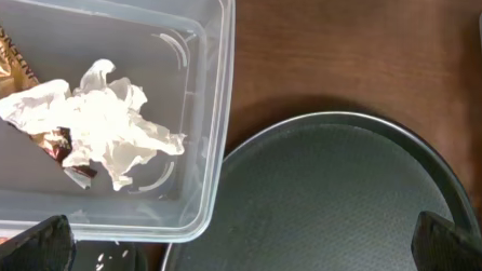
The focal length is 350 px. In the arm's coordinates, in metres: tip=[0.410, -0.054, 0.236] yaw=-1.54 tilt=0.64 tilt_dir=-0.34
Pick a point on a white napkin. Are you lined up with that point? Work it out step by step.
White napkin: pixel (119, 140)
Spot straight below the gripper: (177, 178)
Offset right in the image ≈ -0.050 m
Offset up in the image ≈ 0.032 m
Image right, in the arm's axes = (cos(yaw), sin(yaw)) = (cos(-1.54), sin(-1.54)) = (0.031, -1.000)
Image up, in the arm's axes = (-sin(yaw), cos(yaw)) = (1.000, 0.031)
Move = offset right * image right + offset up * image up = -0.050 * (0.031, -1.000) + 0.032 * (1.000, 0.031) = (0.030, 0.051) m
Target = tip + move = (0.410, -0.054) + (0.030, 0.051) = (0.440, -0.003) m
Length of the move = sqrt(0.030^2 + 0.051^2) = 0.059 m
Lined up (within 0.02 m)? 0.059 >= 0.02, so no
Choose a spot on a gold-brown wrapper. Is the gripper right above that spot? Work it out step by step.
Gold-brown wrapper: pixel (3, 71)
Spot straight below the gripper: (177, 178)
Offset right in the image ≈ -0.143 m
Offset up in the image ≈ 0.086 m
Image right, in the arm's axes = (cos(yaw), sin(yaw)) = (cos(-1.54), sin(-1.54)) = (0.031, -1.000)
Image up, in the arm's axes = (-sin(yaw), cos(yaw)) = (1.000, 0.031)
Move = offset right * image right + offset up * image up = -0.143 * (0.031, -1.000) + 0.086 * (1.000, 0.031) = (0.082, 0.146) m
Target = tip + move = (0.410, -0.054) + (0.082, 0.146) = (0.492, 0.092) m
Length of the move = sqrt(0.082^2 + 0.146^2) = 0.167 m
Lined up (within 0.02 m)? 0.167 >= 0.02, so no
